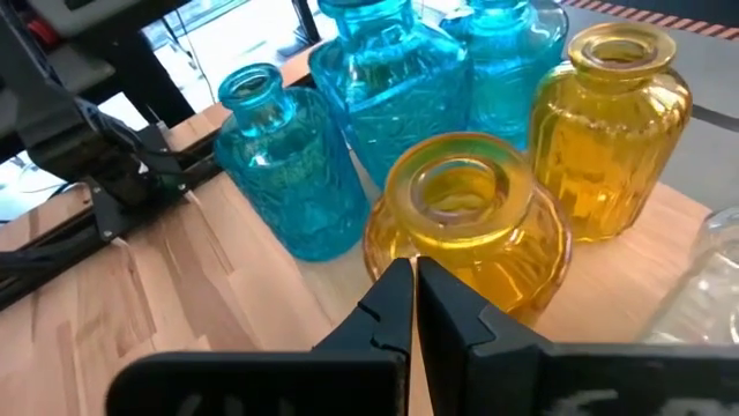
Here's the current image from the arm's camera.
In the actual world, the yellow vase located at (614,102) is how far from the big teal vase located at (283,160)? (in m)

~0.139m

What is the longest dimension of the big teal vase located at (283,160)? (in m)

~0.113m

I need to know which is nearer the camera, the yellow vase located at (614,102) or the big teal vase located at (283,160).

the yellow vase

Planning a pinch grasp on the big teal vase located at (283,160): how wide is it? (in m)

~0.055m

